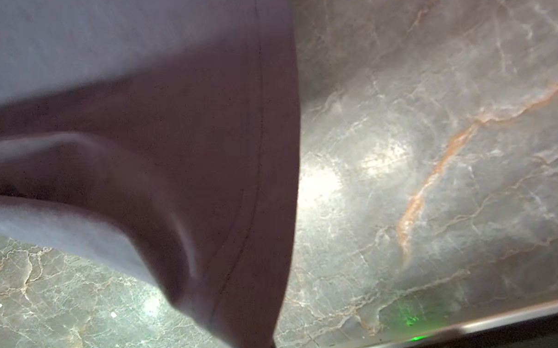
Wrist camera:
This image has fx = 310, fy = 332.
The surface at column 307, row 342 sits 23.1 centimetres from the camera.
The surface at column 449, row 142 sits 17.1 centimetres from the camera.
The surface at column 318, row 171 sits 18.0 centimetres from the camera.
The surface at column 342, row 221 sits 19.0 centimetres from the camera.
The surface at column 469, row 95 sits 16.3 centimetres from the camera.
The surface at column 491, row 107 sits 16.5 centimetres from the camera.
